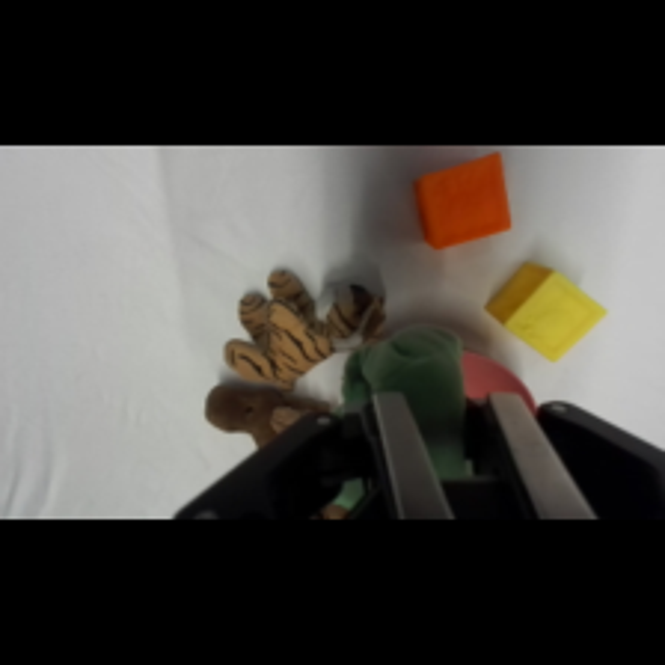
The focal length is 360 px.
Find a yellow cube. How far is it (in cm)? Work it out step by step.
Pixel: (544, 310)
Edge pixels: (510, 282), (579, 337)
Apparent size = √((579 − 510)² + (337 − 282)²) = 88 px
Physical size ≈ 7.0 cm
Depth = focal length × physical size / apparent size = 360 × 7.0 / 88 = 28.6 cm
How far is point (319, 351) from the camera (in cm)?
30.7
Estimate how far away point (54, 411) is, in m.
0.412
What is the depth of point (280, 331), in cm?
29.2
